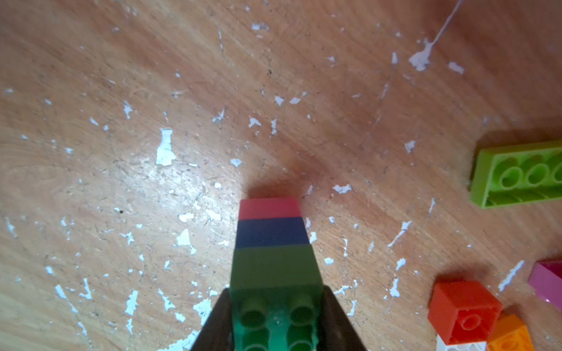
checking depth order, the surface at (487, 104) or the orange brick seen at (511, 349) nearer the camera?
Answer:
the surface at (487, 104)
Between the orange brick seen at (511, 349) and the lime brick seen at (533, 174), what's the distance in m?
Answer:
about 0.143 m
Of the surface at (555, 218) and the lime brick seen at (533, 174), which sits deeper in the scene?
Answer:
the surface at (555, 218)
